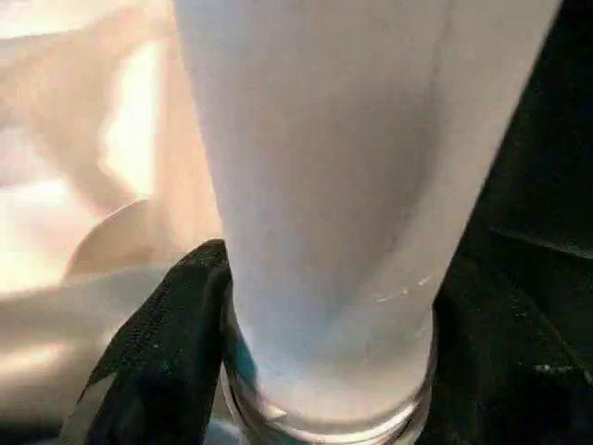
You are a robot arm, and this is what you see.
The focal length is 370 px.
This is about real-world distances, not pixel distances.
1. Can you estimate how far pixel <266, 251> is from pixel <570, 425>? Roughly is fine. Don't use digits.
Two inches.
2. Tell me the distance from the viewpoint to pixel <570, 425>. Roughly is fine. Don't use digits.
Two inches.
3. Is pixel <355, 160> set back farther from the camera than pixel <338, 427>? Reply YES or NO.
NO.
